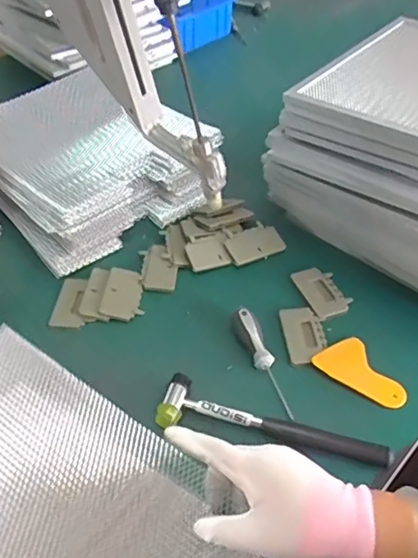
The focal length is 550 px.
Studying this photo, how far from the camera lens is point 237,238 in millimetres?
778

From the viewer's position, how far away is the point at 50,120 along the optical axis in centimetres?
77.4

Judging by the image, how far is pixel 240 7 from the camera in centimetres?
144.1

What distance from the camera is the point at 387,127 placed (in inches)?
22.78

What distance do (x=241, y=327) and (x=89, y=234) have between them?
0.806ft

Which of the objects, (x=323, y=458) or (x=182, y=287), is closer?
(x=323, y=458)

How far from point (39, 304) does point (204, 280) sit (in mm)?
223

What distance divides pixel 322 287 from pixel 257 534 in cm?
38.4

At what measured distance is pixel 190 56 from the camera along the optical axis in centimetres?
141.7

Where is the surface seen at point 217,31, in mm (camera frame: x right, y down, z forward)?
(19, -588, 1323)

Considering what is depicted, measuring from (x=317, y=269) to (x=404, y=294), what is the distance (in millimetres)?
118

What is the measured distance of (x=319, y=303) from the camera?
708 millimetres

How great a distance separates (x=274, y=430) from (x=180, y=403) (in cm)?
10.4

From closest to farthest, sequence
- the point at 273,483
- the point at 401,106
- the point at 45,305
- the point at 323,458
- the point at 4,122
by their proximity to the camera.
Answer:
the point at 273,483
the point at 323,458
the point at 45,305
the point at 4,122
the point at 401,106

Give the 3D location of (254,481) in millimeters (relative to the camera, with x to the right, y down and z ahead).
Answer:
(35, 156, 417)

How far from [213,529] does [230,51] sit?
4.035 ft

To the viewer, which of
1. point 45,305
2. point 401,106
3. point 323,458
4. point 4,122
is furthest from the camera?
point 401,106

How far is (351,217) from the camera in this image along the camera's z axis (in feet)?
2.295

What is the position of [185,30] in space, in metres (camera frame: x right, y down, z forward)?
(-0.055, -0.572, 1.280)

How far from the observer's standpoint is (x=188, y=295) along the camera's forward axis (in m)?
0.726

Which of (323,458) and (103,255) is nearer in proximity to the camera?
(323,458)

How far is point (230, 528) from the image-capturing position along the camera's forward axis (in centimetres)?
41.9
